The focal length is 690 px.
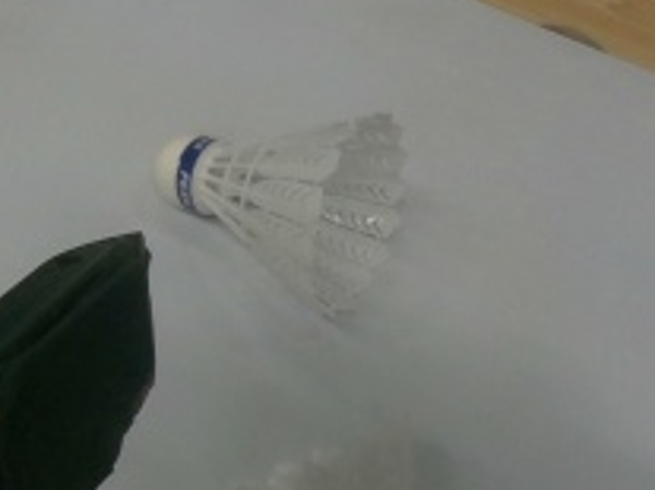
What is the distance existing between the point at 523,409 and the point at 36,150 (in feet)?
0.62

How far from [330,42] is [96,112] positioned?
103 millimetres

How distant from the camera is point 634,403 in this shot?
8.51 inches

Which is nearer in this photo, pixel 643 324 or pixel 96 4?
pixel 643 324

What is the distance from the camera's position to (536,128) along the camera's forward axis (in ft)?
0.93

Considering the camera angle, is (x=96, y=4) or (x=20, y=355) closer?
(x=20, y=355)

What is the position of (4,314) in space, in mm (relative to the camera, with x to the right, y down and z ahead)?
(-33, 7, 73)

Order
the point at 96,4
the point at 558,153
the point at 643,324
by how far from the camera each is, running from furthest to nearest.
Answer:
the point at 96,4 → the point at 558,153 → the point at 643,324

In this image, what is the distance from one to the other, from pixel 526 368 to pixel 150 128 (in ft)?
0.53

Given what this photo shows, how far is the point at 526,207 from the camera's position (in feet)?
0.84

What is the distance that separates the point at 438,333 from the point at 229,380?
0.224ft

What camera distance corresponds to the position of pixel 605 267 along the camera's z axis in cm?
24.5

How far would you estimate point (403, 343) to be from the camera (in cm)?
22.1

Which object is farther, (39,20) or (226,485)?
(39,20)

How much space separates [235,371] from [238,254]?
42mm

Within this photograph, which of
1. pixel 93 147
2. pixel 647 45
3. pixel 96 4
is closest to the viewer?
pixel 93 147

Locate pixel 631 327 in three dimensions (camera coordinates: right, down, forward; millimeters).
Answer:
(105, 29, 232)

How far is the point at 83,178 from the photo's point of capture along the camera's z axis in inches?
9.69

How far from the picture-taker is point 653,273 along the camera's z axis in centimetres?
24.6

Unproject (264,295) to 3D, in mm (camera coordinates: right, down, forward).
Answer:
(-20, 16, 227)

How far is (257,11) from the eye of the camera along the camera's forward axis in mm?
307

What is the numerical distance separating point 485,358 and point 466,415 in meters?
0.02

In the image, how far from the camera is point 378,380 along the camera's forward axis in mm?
213
